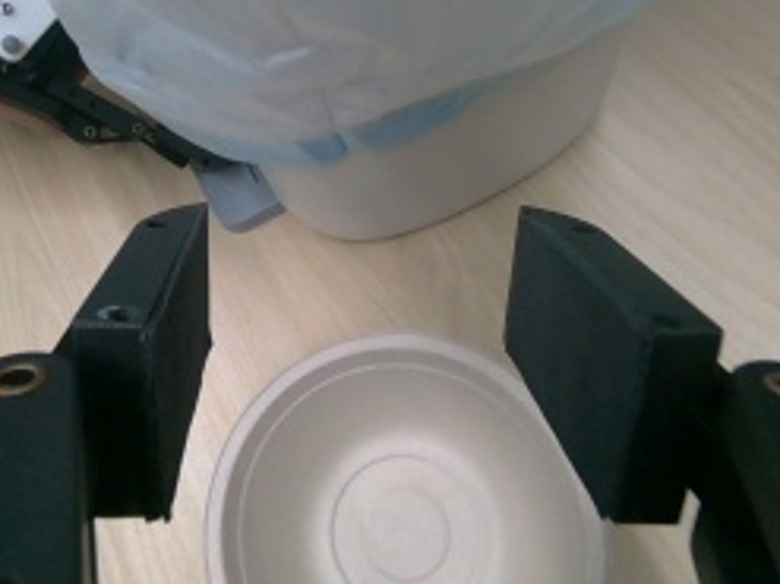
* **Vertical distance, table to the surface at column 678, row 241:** 0.0 centimeters
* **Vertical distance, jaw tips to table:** 19.7 centimeters
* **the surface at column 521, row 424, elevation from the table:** 3.8 centimeters
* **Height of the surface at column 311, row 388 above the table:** 3.7 centimeters
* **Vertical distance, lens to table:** 29.8 centimeters
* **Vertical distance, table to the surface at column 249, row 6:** 18.2 centimeters
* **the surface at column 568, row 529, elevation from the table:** 3.4 centimeters
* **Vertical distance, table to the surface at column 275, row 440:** 3.3 centimeters
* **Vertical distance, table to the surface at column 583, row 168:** 0.0 centimeters
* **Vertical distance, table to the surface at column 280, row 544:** 1.7 centimeters
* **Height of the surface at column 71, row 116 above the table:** 6.8 centimeters
